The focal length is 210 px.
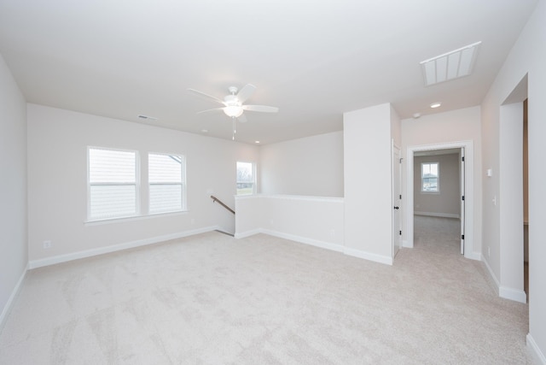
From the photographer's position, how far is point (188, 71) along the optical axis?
2.41m

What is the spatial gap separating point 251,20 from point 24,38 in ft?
6.66

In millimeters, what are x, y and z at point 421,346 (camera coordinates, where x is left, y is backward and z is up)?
(-1229, -1726, -1360)

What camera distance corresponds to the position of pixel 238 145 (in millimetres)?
6605

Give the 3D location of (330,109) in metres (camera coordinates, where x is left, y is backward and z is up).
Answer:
(-1.05, -3.79, 1.32)

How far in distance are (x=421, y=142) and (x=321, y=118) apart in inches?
80.1

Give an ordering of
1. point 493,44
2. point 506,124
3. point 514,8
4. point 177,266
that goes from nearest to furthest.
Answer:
1. point 514,8
2. point 493,44
3. point 506,124
4. point 177,266

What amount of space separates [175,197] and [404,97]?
519 centimetres

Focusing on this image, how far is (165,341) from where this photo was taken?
1.80m

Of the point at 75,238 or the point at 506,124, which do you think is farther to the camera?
the point at 75,238

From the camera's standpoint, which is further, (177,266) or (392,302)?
(177,266)

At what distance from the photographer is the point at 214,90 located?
9.36 ft

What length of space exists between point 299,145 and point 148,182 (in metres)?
4.16

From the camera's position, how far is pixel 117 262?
355 centimetres

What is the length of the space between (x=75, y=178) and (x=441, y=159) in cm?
1080

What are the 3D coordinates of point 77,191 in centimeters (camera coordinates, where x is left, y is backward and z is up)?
(360, -382, -16)

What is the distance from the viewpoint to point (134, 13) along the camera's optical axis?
1590 millimetres

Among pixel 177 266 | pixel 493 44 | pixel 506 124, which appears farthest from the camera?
pixel 177 266

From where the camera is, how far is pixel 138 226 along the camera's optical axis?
4527 millimetres

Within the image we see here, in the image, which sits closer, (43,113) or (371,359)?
(371,359)

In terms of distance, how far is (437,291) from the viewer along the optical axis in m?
2.59

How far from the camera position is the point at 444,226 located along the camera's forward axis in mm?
6141

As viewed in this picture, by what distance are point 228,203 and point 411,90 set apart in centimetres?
512
